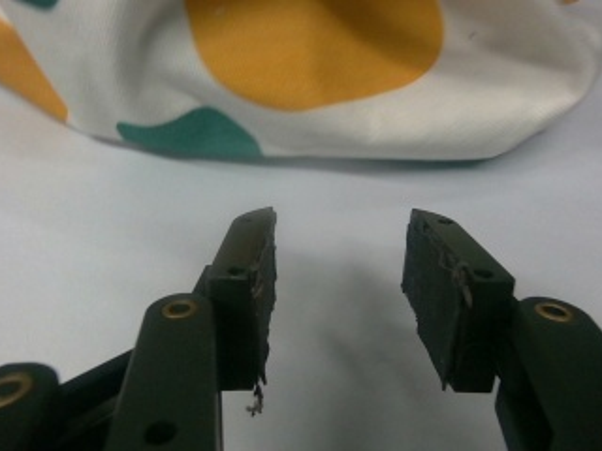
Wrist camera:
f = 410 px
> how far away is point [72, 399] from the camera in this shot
The camera is 6.1 centimeters from point [72, 399].
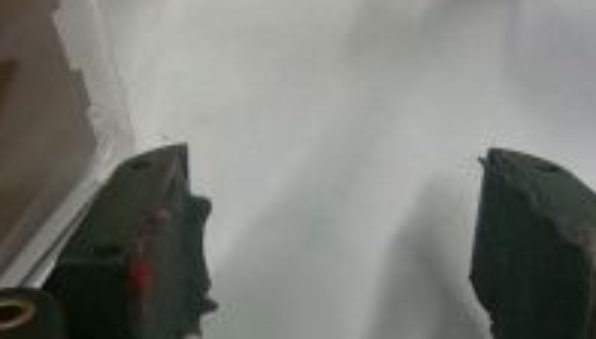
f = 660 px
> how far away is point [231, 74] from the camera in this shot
The camera is 14.4 centimeters from point [231, 74].
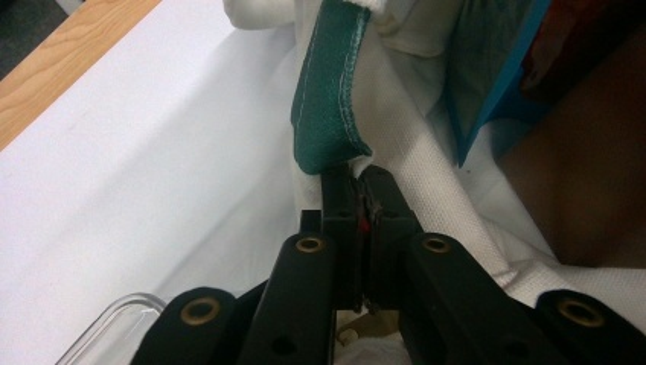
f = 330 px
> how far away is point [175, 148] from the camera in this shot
The camera is 17.7 centimeters from point [175, 148].
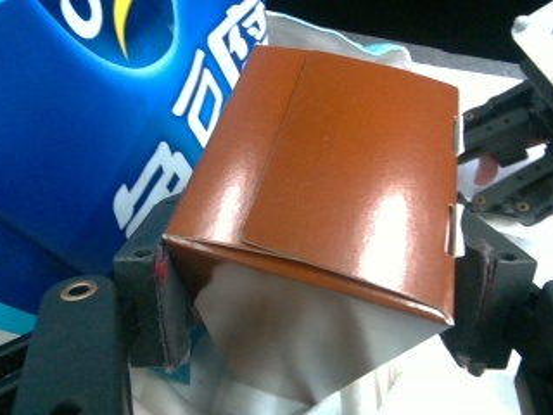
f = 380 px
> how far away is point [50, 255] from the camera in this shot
The camera is 8.7 centimeters from point [50, 255].
